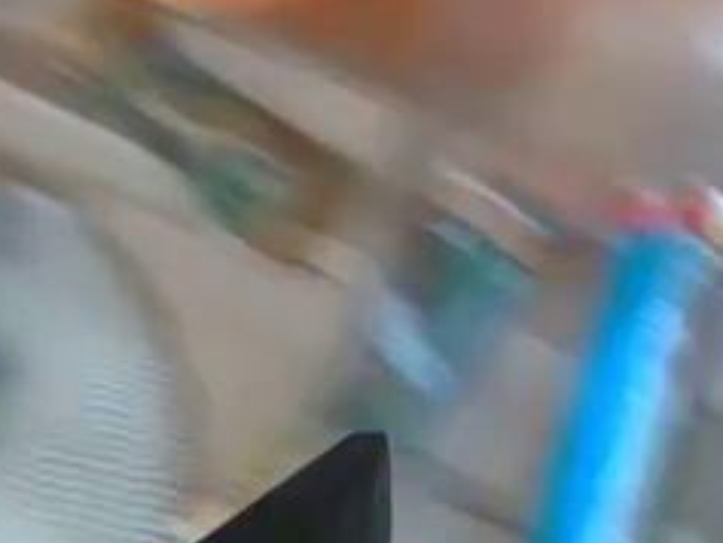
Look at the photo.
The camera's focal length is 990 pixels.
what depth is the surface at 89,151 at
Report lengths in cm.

From where the picture was taken, the surface at 89,151 is about 36.7 centimetres away.

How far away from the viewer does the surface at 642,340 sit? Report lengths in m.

The surface at 642,340 has a depth from the camera of 0.247 metres.

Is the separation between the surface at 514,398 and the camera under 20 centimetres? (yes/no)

no

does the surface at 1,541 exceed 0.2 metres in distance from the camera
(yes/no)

yes

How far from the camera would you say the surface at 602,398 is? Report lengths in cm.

The camera sees the surface at 602,398 at a depth of 24.8 centimetres.

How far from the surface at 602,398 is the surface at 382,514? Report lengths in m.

Straight-line distance, the surface at 382,514 to the surface at 602,398: 0.163 metres.

